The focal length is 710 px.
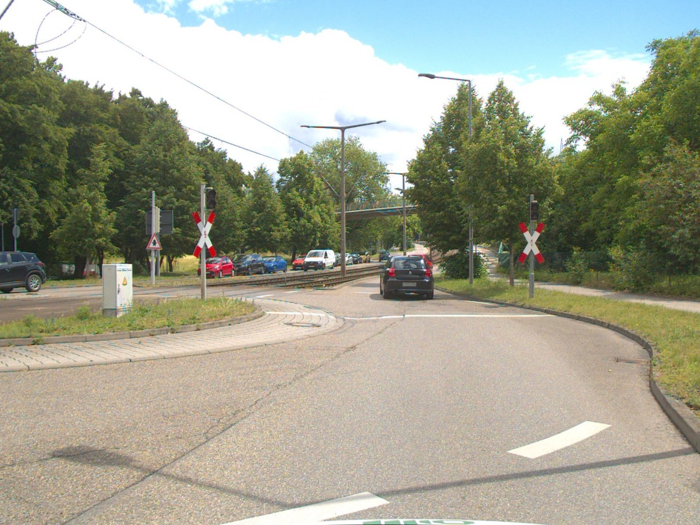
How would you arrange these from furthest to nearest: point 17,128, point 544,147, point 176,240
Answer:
point 176,240
point 17,128
point 544,147

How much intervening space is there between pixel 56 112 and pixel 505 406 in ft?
155

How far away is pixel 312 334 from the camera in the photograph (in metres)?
13.5

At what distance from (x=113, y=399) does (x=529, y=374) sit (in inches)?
205

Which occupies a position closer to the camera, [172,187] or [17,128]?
[17,128]

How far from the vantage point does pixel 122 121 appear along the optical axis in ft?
182

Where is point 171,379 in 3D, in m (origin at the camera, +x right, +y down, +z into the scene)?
(-2.15, 1.34, 8.65)

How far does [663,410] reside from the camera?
718 cm

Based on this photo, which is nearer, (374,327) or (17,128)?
(374,327)

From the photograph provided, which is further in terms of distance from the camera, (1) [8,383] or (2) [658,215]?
(2) [658,215]

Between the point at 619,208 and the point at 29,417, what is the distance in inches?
1216

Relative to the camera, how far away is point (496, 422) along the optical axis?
6.68 m

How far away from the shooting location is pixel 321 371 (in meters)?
9.35

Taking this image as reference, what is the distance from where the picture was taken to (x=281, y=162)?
79.9m

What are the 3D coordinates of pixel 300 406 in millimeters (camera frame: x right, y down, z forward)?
(-495, 1390, 7199)

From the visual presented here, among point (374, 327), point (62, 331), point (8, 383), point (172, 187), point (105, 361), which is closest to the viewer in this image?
point (8, 383)

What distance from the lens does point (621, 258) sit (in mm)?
24471

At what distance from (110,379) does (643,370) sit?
7.11 metres

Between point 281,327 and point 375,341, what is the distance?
2540mm

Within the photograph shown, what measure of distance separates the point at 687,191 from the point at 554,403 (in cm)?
1669

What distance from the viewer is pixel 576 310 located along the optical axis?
18.3 meters

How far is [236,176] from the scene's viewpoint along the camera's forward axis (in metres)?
79.6

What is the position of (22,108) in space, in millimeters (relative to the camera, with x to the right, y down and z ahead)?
(-19946, -8939, 44029)
